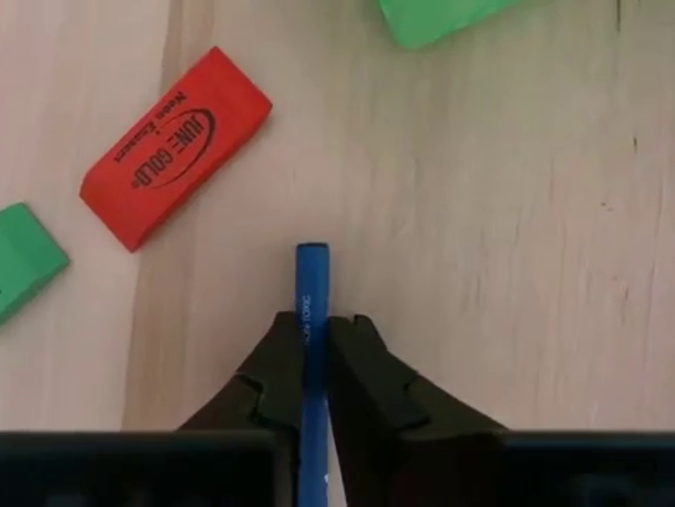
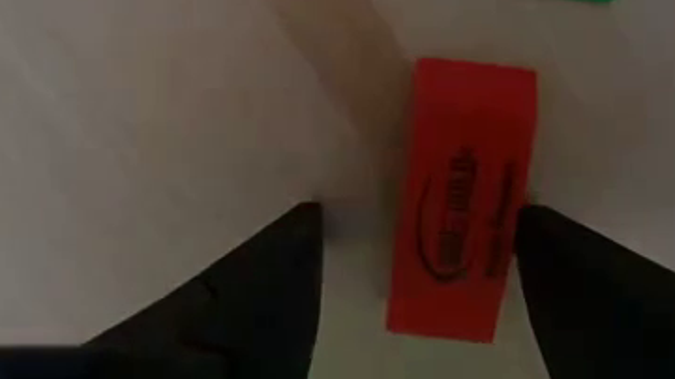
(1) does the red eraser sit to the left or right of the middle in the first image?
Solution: left
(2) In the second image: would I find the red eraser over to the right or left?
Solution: right
